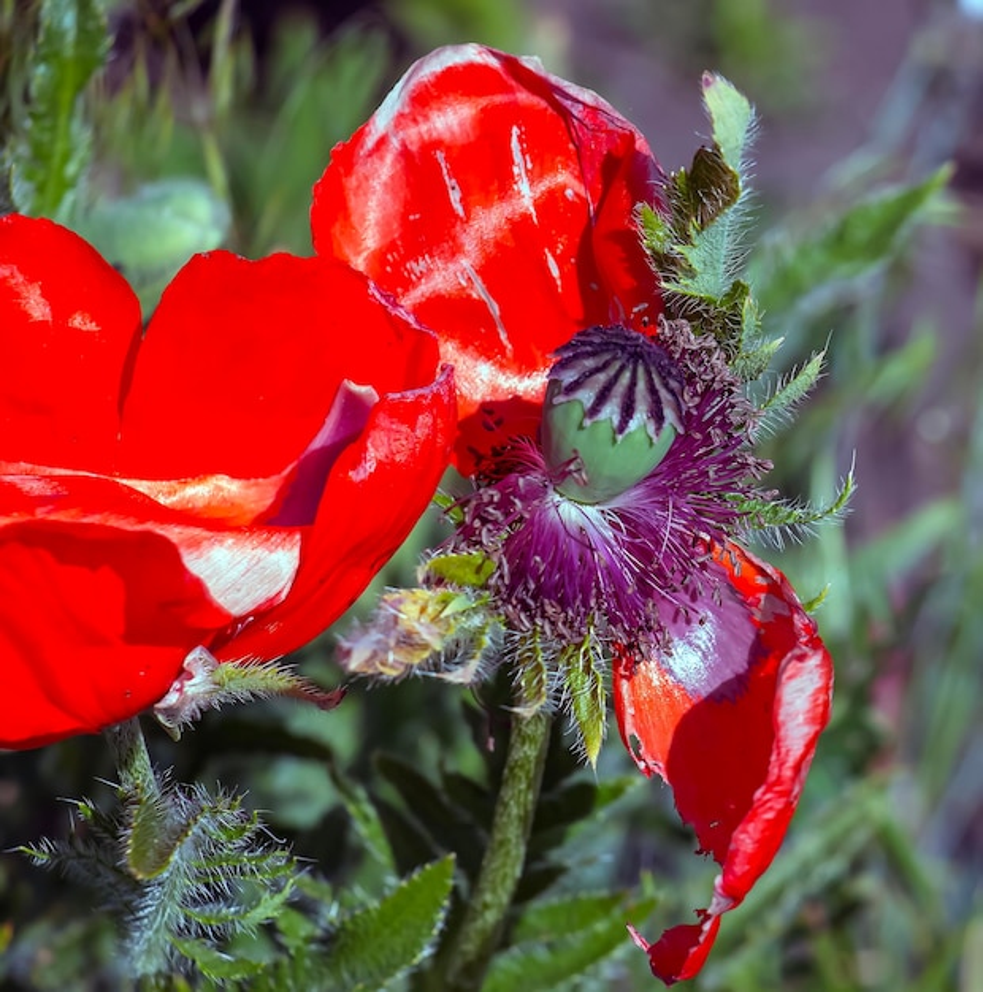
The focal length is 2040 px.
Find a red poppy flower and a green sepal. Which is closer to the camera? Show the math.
Red poppy flower: pixel (566, 515), depth: about 31.3 cm
Green sepal: pixel (232, 690), depth: about 27.5 cm
Compare the depths: 27.5 < 31.3
Answer: green sepal
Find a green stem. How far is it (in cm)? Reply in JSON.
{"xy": [503, 853], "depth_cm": 31.8}
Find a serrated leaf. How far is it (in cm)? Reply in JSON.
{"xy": [842, 246], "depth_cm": 43.1}
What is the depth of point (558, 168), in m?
0.324
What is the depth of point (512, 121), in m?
0.321
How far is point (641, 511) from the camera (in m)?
0.315
